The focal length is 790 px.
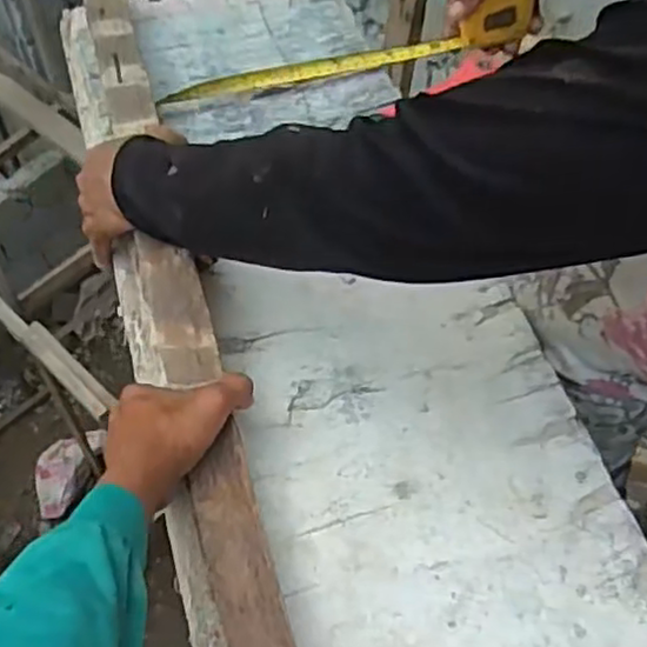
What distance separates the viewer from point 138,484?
1.485 feet

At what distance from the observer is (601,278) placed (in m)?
0.629

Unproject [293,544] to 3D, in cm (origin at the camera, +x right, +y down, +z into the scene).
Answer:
(-2.2, 16.2, 56.7)

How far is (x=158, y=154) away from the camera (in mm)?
588

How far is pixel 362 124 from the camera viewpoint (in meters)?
0.472

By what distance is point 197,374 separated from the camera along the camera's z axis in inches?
23.28

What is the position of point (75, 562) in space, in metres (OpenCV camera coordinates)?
(-0.123, 0.120, 0.374)

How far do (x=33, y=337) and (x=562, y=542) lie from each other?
2517mm

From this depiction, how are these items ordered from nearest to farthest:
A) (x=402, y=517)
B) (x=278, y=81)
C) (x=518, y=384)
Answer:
(x=402, y=517), (x=518, y=384), (x=278, y=81)

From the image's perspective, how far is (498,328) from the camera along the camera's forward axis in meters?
0.673

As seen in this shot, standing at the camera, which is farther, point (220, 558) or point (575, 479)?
point (575, 479)

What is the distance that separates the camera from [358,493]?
59.0cm

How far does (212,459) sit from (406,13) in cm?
149.9

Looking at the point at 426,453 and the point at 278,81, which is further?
the point at 278,81

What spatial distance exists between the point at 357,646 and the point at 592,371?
298 millimetres

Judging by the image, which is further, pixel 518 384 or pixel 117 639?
pixel 518 384

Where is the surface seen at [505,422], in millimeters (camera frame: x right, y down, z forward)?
(139, 79, 625)

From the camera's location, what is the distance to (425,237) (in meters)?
0.464

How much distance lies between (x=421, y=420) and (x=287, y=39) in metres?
0.513

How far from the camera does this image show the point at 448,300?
2.275ft

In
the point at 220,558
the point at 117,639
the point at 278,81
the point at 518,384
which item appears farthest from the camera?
the point at 278,81

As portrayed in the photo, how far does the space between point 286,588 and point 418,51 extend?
601 mm

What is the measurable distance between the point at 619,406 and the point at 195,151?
16.56 inches
